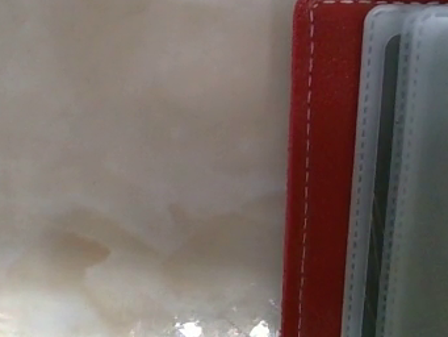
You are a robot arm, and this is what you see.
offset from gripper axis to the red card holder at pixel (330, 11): right: 1 inch, up: 2 inches
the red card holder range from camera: 4 inches
